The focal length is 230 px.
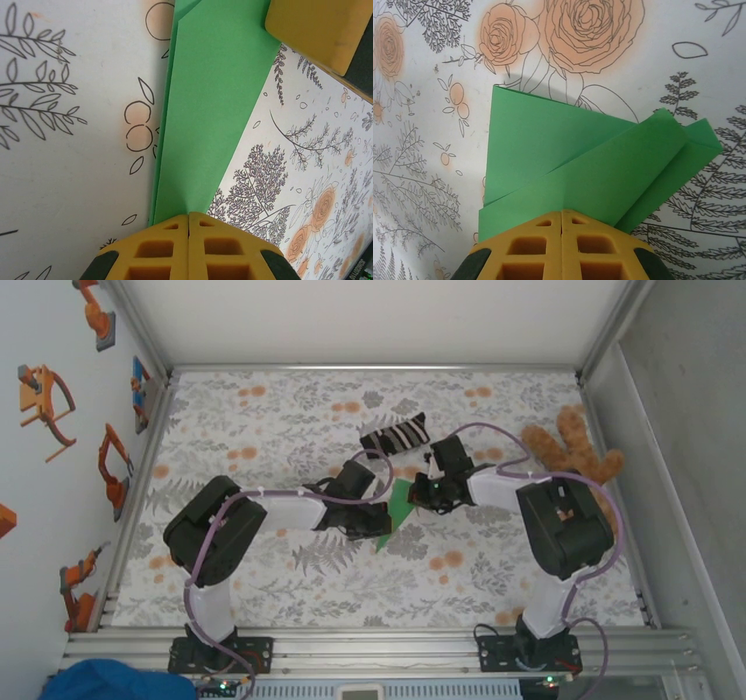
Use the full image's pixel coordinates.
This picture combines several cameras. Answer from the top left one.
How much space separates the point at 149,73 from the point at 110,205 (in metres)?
0.044

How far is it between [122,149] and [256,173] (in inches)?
2.99

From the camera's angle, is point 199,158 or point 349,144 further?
point 349,144

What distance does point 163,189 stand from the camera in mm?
83

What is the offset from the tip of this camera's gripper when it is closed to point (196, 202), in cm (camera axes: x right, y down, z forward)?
(0.3, -0.9, 0.1)

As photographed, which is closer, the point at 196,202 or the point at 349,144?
the point at 196,202

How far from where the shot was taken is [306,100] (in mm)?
135

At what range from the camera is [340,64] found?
6.7 cm

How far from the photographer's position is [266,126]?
0.115m

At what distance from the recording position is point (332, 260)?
0.804 feet

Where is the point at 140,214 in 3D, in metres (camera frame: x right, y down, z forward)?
(-0.015, 0.026, 0.081)

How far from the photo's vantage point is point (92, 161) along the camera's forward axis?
0.067 m

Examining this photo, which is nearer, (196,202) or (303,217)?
(196,202)

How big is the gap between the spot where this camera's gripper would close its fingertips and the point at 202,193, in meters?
0.014

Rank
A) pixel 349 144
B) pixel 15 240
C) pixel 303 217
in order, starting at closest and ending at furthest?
1. pixel 15 240
2. pixel 303 217
3. pixel 349 144

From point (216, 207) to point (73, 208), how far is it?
0.204 feet

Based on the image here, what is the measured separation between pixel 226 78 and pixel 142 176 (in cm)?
4.8

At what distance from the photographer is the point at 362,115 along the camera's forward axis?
0.200 metres

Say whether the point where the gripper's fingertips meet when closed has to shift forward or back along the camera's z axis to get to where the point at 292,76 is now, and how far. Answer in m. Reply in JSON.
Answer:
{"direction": "forward", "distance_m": 0.026}

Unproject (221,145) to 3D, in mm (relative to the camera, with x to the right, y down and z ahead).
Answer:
(16, 3, 97)

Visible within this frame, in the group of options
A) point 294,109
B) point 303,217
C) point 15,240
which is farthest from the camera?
point 303,217

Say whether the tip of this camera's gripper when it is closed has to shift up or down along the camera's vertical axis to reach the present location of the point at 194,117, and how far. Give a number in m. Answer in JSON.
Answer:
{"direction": "up", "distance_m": 0.043}

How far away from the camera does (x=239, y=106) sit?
0.098 metres

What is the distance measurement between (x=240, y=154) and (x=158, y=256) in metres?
0.058

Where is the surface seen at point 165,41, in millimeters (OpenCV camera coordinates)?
(-6, -31, 72)

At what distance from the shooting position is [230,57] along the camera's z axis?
8.7cm

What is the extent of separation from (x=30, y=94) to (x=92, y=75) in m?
0.015
